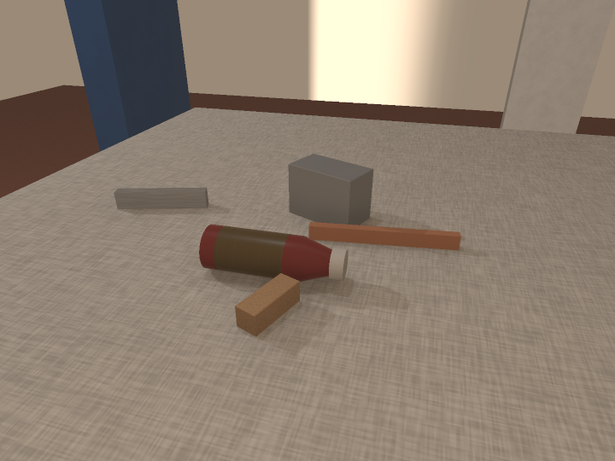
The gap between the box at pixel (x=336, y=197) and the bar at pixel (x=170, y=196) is 109 mm.
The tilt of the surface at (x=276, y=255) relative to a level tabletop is 57 degrees.
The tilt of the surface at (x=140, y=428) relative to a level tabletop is 0 degrees.
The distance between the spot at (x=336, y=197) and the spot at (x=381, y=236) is 68 mm.
